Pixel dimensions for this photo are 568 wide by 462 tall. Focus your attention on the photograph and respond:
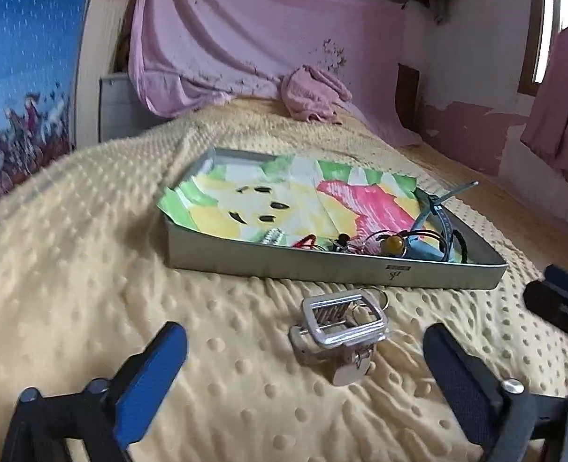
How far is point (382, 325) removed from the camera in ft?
0.552

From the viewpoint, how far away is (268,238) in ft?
0.873

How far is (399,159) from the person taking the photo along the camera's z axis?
2.592 feet

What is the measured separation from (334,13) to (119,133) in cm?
145.2

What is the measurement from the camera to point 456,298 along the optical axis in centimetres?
23.8

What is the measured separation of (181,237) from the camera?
0.194m

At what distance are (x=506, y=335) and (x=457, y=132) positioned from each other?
5.246 feet

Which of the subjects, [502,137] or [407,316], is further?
[502,137]

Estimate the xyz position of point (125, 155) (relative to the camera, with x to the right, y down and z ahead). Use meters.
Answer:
(-0.218, -0.104, 0.345)

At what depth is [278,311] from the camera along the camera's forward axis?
0.193m

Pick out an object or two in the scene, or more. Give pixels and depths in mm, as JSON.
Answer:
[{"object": "blue watch strap", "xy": [439, 210], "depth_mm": 261}, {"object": "amber bead", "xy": [392, 243], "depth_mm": 266}, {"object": "bright flower-print sheet", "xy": [301, 198], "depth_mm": 374}, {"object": "bed", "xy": [75, 292], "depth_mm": 146}, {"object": "shallow metal tray", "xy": [333, 266], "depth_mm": 215}, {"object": "silver buckle-like clasp", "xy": [341, 332], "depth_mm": 160}]

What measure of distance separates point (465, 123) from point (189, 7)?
1.684m

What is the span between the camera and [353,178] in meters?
0.440

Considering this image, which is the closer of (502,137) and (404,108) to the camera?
(502,137)

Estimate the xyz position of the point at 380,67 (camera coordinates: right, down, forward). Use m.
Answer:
(0.612, -1.086, 1.608)

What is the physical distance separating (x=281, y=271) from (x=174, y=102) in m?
1.261

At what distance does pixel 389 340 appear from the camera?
186 millimetres

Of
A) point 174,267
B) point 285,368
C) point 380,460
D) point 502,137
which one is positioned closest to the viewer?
point 380,460
